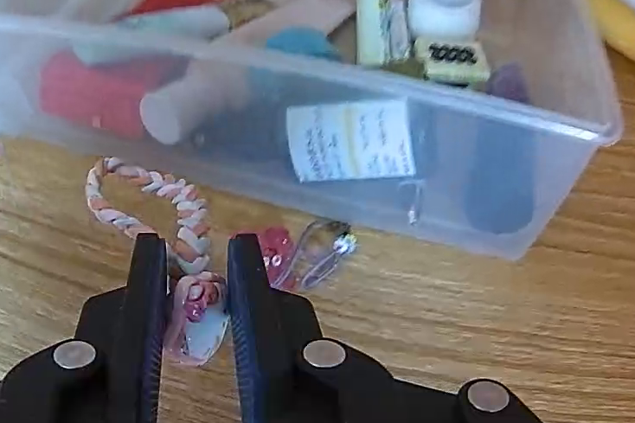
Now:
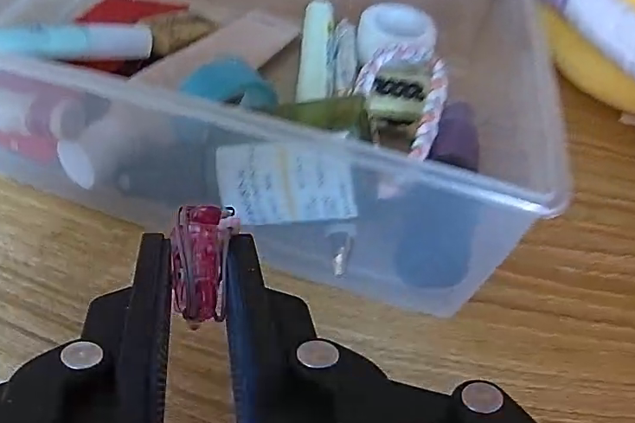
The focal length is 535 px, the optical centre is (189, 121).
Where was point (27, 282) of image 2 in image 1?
[113, 250]
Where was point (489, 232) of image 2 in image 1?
[552, 166]
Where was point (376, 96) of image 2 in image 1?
[432, 61]
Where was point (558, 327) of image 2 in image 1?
[615, 268]
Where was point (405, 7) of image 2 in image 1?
out of view
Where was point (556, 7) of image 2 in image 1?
out of view
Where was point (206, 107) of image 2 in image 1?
[294, 62]
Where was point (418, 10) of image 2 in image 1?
out of view
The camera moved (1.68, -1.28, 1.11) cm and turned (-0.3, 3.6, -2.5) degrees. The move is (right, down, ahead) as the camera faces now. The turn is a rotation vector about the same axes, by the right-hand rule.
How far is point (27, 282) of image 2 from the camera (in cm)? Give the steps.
In image 1: (113, 250)
Lens distortion: too large to triangulate
Estimated depth ~ 18.7 cm
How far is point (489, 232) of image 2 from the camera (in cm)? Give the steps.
In image 1: (552, 166)
Lens distortion: too large to triangulate
Estimated depth ~ 12.5 cm
